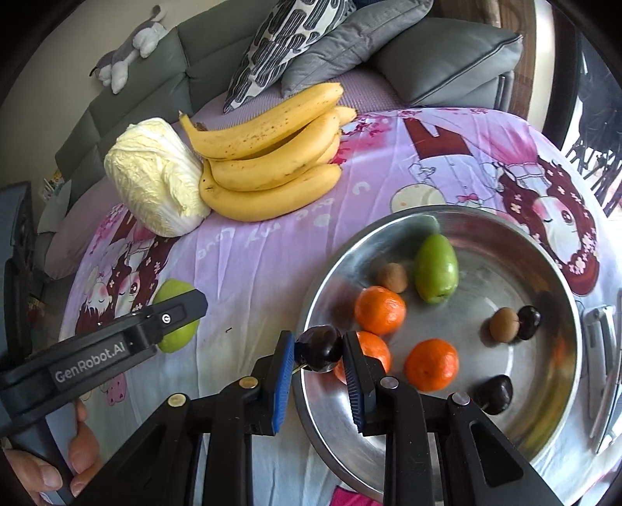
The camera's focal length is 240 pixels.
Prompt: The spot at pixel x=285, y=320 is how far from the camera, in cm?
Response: Roughly 20.0cm from the viewpoint.

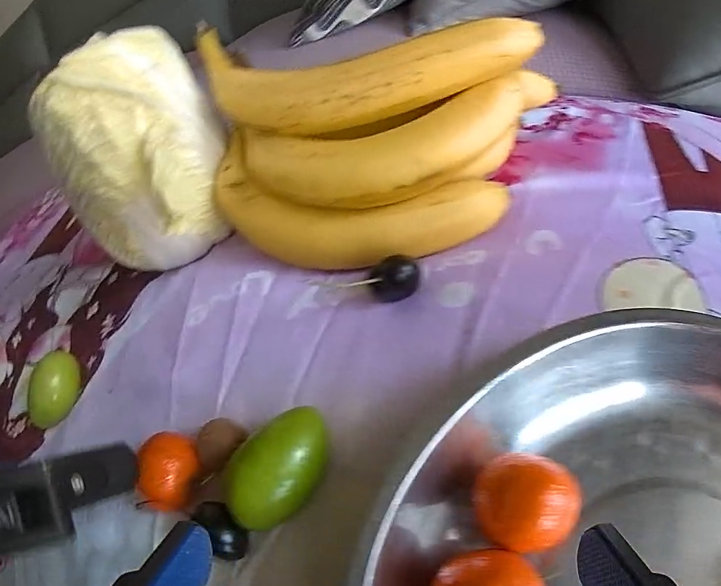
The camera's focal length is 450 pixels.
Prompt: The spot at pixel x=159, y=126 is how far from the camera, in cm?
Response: Roughly 20.1cm from the viewpoint.

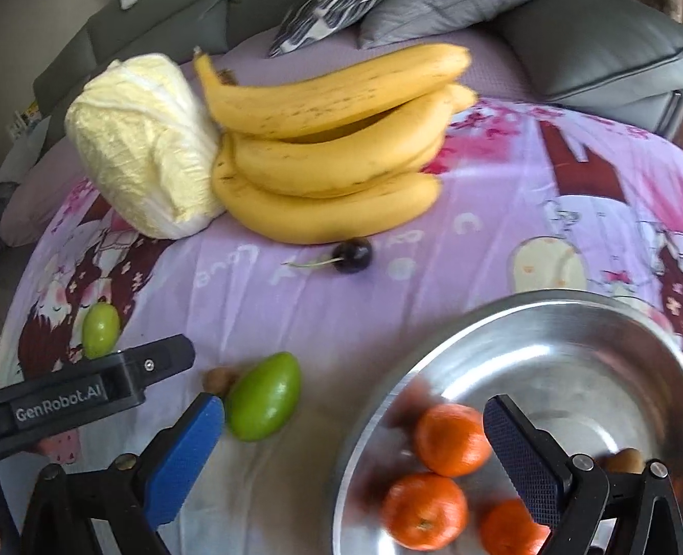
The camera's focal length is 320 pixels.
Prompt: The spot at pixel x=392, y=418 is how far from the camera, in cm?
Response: Roughly 13.5cm from the viewpoint.

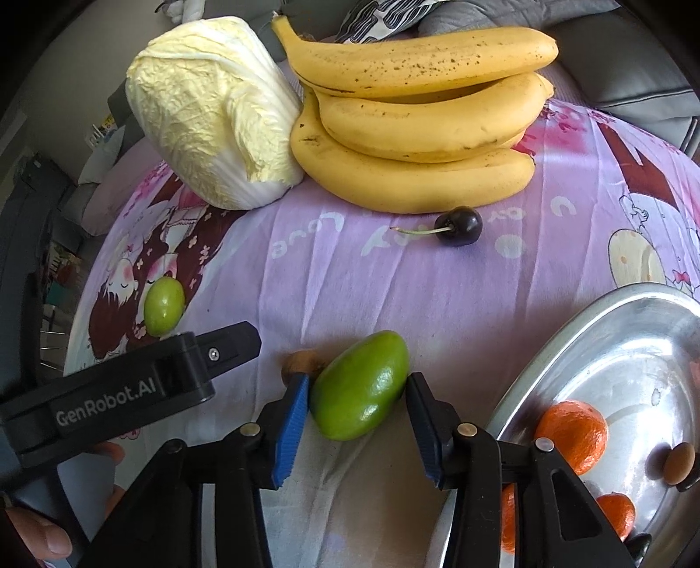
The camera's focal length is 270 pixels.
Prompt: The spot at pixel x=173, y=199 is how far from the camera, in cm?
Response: Roughly 27.8cm from the viewpoint.

